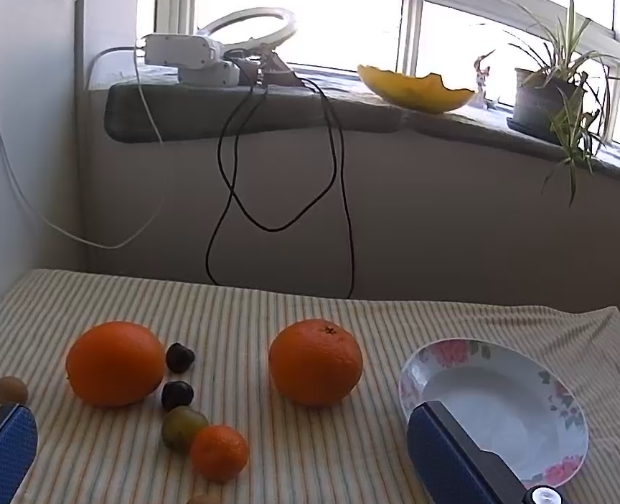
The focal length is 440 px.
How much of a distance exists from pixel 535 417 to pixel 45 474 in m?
0.39

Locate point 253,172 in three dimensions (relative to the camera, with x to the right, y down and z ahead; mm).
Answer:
(-77, -111, 610)

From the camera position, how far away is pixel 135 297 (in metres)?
0.43

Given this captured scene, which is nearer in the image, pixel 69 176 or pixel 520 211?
pixel 69 176

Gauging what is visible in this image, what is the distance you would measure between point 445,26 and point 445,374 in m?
1.26

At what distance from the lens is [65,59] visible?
0.49 metres

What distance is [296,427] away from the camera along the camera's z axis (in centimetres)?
31.5

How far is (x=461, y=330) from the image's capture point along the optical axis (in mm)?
467

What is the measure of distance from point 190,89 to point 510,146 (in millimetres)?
487

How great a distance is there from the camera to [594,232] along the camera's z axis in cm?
71.2

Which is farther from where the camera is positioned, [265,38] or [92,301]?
[265,38]

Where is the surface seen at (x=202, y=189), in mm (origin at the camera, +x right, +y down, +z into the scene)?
(-151, -89, 611)

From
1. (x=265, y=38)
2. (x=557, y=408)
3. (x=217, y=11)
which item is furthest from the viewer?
(x=217, y=11)

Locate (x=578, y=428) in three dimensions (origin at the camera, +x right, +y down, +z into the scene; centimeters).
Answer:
(23.5, 13.9, 30.1)

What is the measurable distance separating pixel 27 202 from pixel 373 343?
1.354ft

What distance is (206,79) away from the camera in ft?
1.97

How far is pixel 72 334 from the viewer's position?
35.8 cm

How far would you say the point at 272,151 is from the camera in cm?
59.9

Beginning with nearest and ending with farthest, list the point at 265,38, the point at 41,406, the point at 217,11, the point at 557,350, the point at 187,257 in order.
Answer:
the point at 41,406 < the point at 557,350 < the point at 187,257 < the point at 265,38 < the point at 217,11

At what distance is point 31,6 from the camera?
0.37m

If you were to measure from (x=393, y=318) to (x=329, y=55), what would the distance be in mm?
1068

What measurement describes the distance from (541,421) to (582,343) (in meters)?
0.20

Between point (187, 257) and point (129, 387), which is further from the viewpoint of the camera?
point (187, 257)
